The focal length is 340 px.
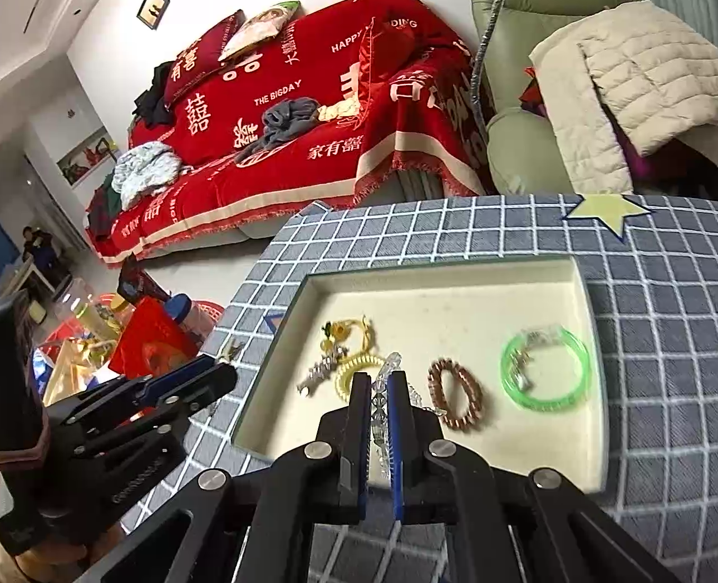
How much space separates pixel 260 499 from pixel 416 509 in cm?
3.3

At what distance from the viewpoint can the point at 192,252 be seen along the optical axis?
6.520 feet

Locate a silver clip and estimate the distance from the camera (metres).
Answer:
(321, 371), 0.315 metres

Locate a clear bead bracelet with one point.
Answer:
(382,407)

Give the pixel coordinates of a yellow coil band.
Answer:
[354, 368]

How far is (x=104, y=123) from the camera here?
240.3 cm

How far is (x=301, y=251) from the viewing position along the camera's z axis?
19.35 inches

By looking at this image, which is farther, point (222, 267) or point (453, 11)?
point (222, 267)

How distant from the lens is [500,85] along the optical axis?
86.5cm

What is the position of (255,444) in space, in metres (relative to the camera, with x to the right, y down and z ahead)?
(-0.097, 0.141, 0.285)

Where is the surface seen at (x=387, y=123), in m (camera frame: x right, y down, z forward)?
(0.074, -0.458, 0.854)

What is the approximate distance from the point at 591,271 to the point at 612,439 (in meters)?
0.174

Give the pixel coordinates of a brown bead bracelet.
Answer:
(455,393)

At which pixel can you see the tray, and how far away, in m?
[441,301], 0.330 m

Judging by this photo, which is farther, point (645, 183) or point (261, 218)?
point (261, 218)

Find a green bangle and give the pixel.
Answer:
(546, 368)

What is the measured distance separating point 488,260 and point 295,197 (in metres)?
0.976

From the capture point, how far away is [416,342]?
30.8 cm

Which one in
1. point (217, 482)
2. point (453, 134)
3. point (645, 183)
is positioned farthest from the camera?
point (453, 134)

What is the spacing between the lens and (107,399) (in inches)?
6.47

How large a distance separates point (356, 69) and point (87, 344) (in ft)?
4.680

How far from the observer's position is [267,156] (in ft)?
4.055

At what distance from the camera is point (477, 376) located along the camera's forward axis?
0.262 meters
